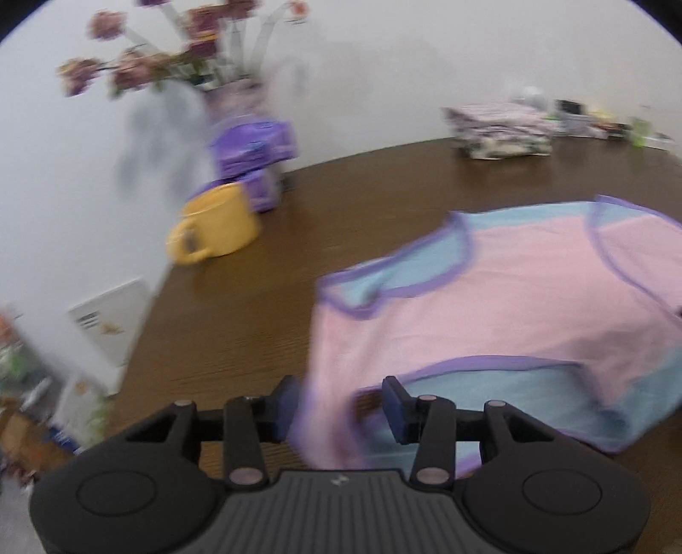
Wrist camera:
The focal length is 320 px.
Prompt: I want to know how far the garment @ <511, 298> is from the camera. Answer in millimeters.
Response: Approx. 252 mm.

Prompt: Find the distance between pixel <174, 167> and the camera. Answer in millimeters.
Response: Approx. 651 mm.

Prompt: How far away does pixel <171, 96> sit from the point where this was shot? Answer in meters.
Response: Approx. 0.537 m.

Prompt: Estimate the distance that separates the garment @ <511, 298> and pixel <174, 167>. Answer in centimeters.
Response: Approx. 76.8 cm.

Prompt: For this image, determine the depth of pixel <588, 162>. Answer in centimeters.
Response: Approx. 45.7 cm.

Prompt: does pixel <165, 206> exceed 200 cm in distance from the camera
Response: No.

